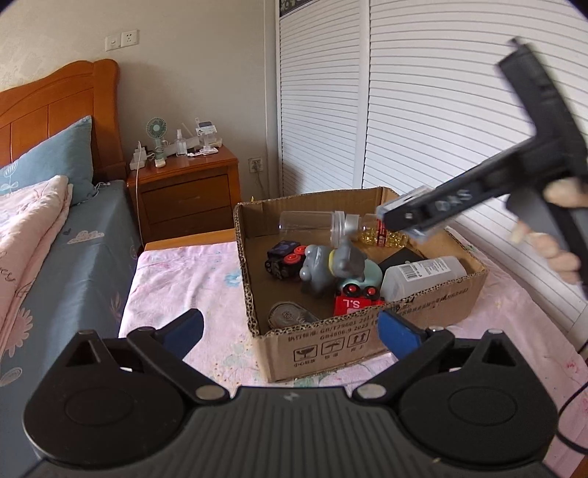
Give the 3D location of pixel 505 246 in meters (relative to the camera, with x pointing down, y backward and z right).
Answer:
(-0.002, -0.446, 0.452)

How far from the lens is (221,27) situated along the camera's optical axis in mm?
1044

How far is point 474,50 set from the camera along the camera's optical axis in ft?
1.163

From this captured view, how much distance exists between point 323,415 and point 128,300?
35.7 cm

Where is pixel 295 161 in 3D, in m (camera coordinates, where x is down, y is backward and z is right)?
(-0.439, -1.367, 0.025)

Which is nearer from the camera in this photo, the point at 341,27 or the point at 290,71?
the point at 341,27

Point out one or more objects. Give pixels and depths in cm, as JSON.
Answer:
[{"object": "grey elephant toy", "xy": [327, 265], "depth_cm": 29.3}]

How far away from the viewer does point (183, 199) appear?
1.074m

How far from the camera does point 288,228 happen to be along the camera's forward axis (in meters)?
0.368

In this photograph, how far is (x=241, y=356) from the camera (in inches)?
10.34

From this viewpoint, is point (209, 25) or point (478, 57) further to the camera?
point (209, 25)

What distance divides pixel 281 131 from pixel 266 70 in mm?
370

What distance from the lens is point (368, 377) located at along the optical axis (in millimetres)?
236

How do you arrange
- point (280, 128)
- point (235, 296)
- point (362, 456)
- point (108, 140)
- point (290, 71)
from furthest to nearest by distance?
1. point (280, 128)
2. point (290, 71)
3. point (108, 140)
4. point (235, 296)
5. point (362, 456)

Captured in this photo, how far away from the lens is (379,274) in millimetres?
289

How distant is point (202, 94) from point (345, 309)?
1.375 meters

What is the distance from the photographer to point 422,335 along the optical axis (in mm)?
95

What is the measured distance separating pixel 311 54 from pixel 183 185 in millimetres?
767
